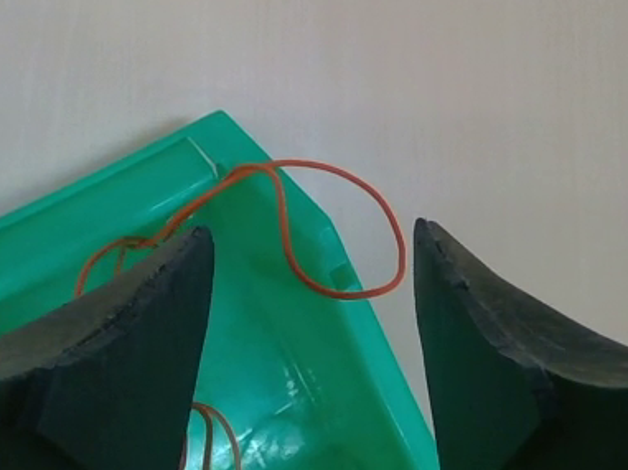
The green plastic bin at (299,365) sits 0.116 m from the gripper's fingertips.
